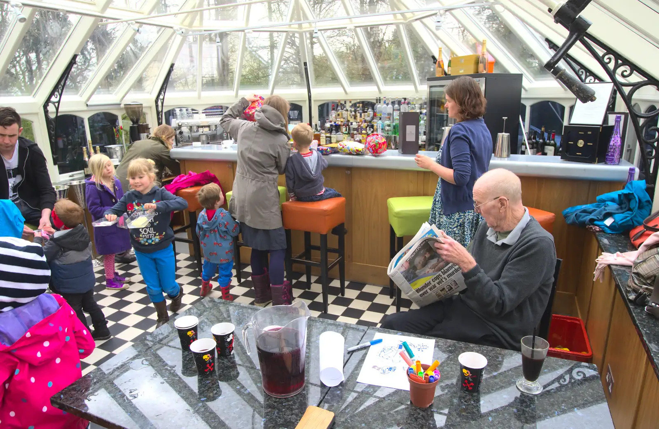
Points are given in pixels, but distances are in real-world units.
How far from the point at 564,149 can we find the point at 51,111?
251 inches

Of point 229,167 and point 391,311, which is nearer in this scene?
point 391,311

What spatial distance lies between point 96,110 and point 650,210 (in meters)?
7.51

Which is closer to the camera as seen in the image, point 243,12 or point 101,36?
point 101,36

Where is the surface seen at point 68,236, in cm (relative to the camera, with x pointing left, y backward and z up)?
(186, -305, -15)

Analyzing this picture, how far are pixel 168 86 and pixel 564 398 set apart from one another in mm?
8978

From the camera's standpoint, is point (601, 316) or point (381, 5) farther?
point (381, 5)

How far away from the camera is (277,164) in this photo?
140 inches

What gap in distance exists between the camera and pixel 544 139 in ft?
20.6

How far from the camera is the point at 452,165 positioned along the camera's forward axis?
278 centimetres

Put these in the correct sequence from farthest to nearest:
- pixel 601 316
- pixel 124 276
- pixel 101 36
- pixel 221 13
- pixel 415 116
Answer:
pixel 221 13, pixel 101 36, pixel 124 276, pixel 415 116, pixel 601 316

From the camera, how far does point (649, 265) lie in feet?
5.95

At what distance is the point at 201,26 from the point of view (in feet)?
25.4

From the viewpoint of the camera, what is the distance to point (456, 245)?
6.30ft

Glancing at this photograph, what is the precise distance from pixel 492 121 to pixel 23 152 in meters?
4.60

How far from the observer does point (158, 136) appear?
15.7ft

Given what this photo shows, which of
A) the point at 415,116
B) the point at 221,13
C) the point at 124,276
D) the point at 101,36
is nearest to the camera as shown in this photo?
the point at 415,116

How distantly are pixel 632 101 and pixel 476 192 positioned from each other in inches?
155

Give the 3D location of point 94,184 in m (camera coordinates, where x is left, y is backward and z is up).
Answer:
(2.22, -4.05, 0.28)

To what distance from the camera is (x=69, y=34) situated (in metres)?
5.67

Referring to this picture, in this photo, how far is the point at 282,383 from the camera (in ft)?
4.63

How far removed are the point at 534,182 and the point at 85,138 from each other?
264 inches

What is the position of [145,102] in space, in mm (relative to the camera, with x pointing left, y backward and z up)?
(3543, -8250, 2162)
